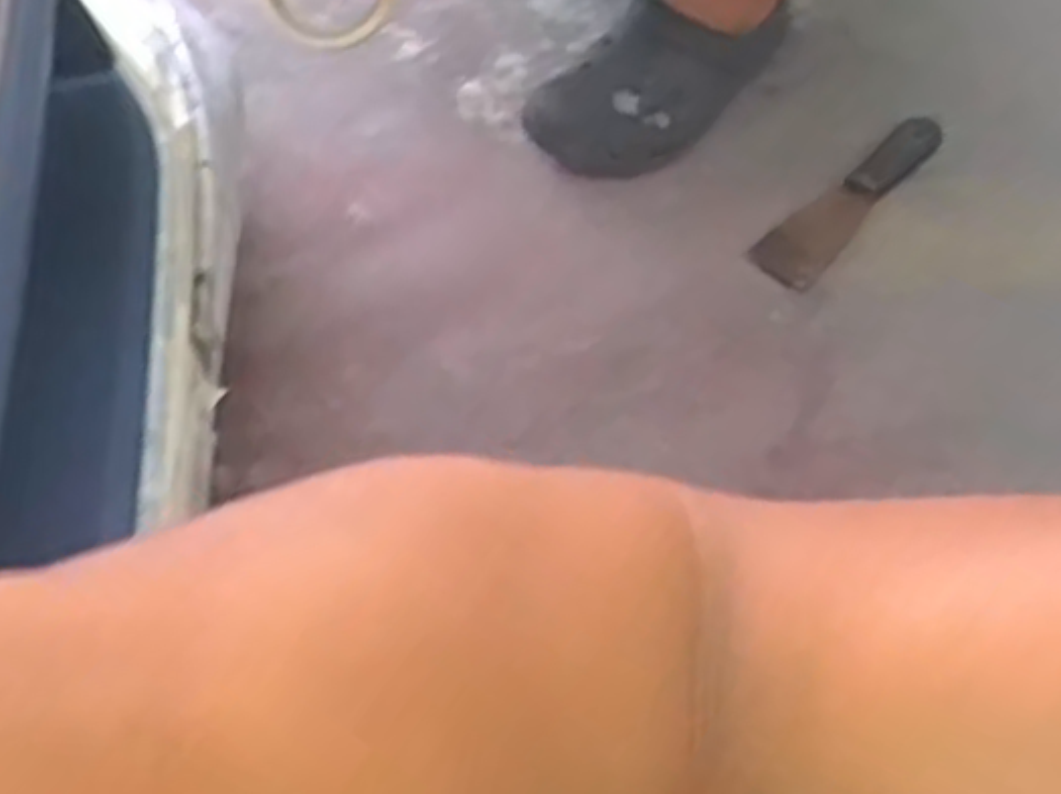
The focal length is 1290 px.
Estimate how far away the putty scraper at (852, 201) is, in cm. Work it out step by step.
Edge pixels: (930, 118), (771, 277)
Actual span: about 17.1 cm
Apparent span = sqrt((930 - 771)^2 + (277 - 118)^2) = 225 px
Depth = focal length * actual span / apparent span = 1290 * 17.1 / 225 = 98.0 cm
